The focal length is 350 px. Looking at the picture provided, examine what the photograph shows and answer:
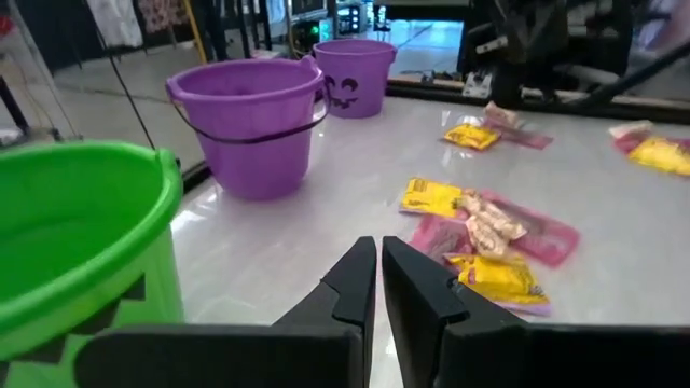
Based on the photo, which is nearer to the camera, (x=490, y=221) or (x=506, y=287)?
(x=506, y=287)

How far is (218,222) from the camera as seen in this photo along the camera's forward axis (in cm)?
38.5

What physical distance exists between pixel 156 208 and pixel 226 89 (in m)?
0.315

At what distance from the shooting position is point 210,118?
332 mm

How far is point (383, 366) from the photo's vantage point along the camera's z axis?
0.241 metres

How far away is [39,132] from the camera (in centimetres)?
247.9

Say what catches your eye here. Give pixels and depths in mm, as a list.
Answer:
- green bucket (74, 237): 252 mm

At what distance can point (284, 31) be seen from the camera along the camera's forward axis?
15.762 feet

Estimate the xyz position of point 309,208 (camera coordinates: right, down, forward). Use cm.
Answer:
(-4.4, 1.2, 40.5)

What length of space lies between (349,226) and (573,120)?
499mm

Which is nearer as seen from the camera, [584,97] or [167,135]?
[584,97]

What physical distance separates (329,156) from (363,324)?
462 millimetres

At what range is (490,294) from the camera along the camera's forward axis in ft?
0.929

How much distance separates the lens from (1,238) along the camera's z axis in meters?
0.227

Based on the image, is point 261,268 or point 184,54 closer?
point 261,268

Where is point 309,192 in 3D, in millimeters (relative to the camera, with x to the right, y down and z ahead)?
(-47, -7, 435)

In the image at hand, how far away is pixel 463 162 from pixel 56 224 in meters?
0.451

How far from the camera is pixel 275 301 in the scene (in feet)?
0.956
